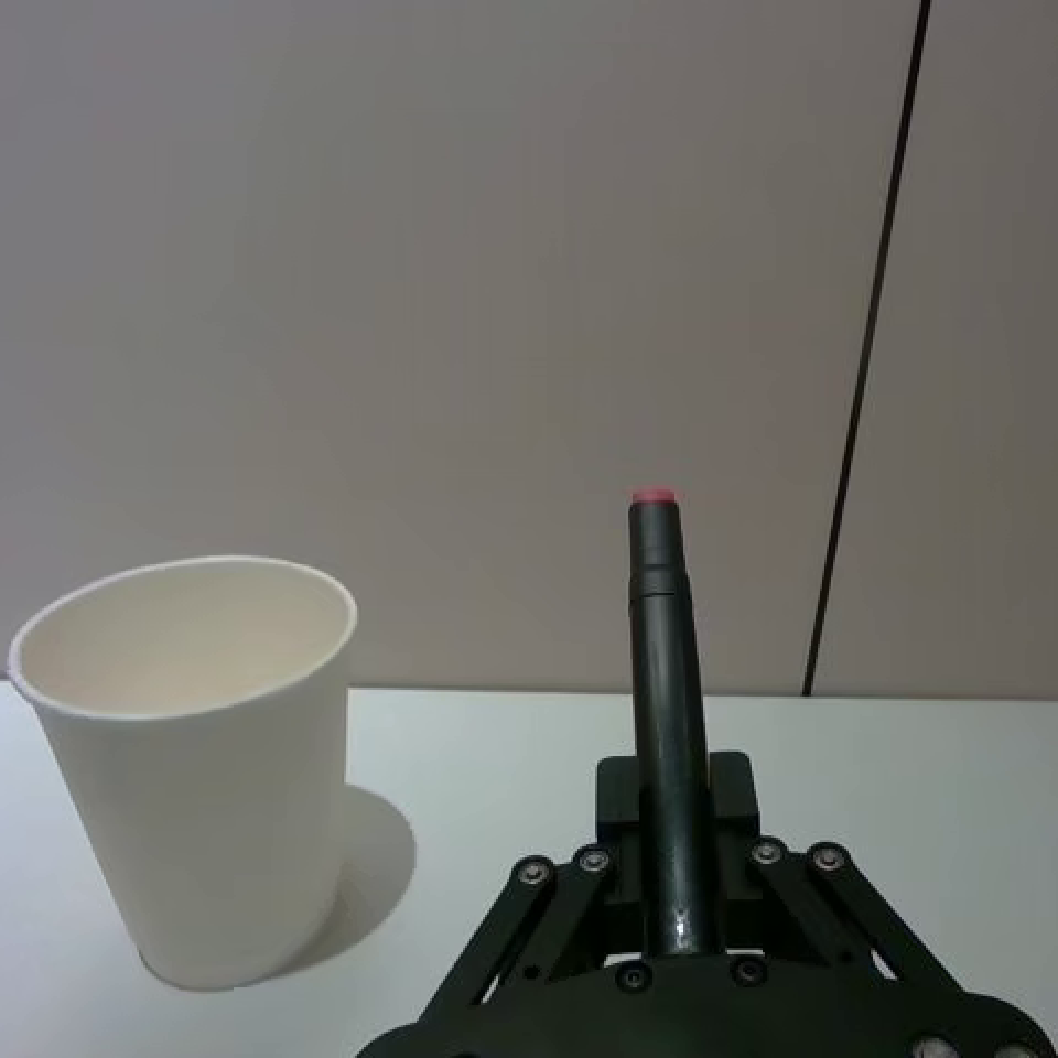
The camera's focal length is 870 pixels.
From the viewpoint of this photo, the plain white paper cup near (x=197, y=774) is 22.7 centimeters away.
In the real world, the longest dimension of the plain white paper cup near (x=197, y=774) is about 13.4 centimeters.
